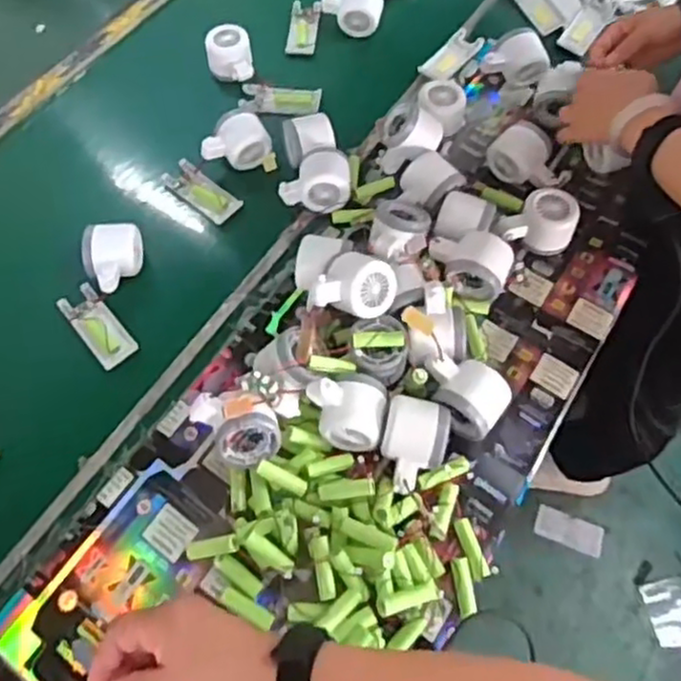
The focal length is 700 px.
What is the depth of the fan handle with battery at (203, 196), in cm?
85.2
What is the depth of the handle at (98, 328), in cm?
75.6
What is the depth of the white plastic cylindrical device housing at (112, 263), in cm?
77.2
